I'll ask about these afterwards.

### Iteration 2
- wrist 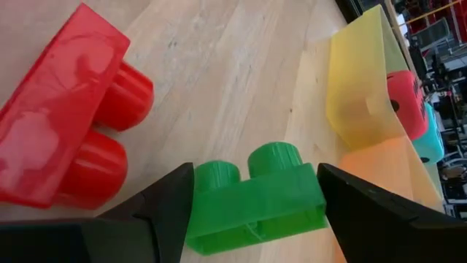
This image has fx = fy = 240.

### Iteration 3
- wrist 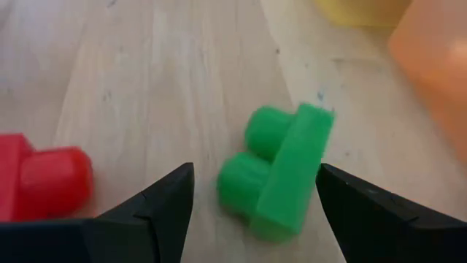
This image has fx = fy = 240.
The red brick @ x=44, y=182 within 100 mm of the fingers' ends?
Yep

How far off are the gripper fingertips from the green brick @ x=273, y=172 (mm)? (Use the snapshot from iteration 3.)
12

